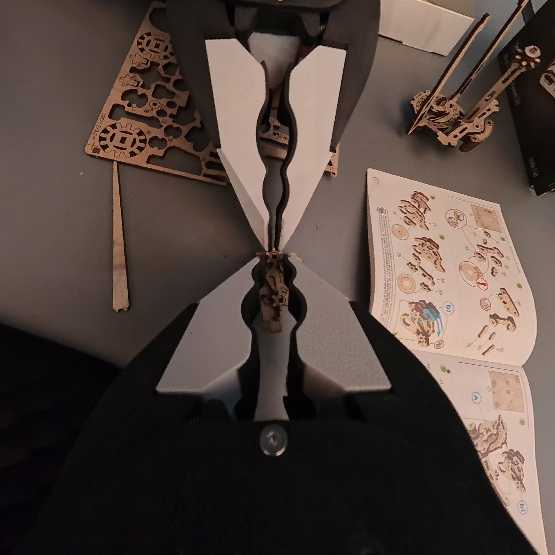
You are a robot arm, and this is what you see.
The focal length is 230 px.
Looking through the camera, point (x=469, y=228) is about 207 mm away.
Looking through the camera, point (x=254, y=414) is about 144 mm away.
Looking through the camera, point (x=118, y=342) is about 140 mm away.
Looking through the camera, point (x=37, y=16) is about 181 mm away.
